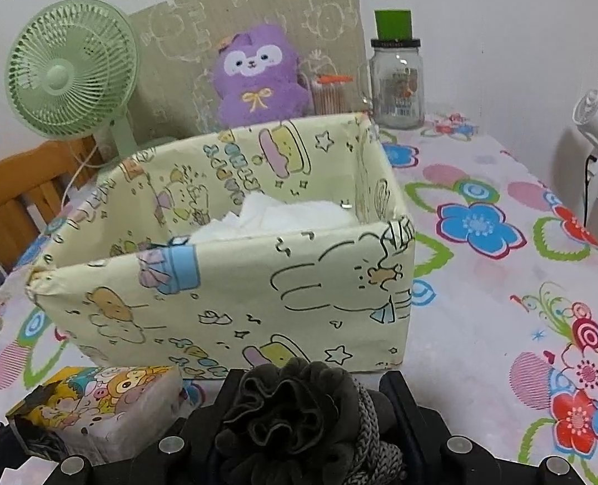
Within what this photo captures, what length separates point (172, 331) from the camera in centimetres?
15.3

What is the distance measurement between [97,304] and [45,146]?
0.671m

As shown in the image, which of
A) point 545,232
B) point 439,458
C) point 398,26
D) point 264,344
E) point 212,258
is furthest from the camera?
point 398,26

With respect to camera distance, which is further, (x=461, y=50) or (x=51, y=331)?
(x=461, y=50)

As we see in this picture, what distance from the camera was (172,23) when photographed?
0.496 m

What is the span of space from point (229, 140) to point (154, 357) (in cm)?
16.3

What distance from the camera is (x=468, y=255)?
24.0cm

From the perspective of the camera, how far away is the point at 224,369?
17.3cm

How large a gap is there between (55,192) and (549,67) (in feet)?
3.619

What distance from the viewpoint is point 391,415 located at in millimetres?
84

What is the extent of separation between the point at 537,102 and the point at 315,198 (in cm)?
62.1

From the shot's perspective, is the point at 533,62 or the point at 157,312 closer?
the point at 157,312

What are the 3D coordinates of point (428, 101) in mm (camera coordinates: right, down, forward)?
(239, -275, 580)

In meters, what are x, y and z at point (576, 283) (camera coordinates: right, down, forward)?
(0.211, 0.023, 0.197)

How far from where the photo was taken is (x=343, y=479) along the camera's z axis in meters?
0.060

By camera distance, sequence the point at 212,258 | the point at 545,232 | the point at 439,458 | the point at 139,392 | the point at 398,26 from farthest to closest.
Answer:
the point at 398,26, the point at 545,232, the point at 212,258, the point at 139,392, the point at 439,458

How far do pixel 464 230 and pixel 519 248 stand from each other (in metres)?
0.050

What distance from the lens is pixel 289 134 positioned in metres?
0.244

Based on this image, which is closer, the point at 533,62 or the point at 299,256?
the point at 299,256

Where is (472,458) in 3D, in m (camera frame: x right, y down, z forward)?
(0.040, 0.049, 0.060)

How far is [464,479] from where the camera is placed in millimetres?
54

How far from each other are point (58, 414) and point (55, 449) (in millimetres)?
14

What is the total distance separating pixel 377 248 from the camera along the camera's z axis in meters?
0.120
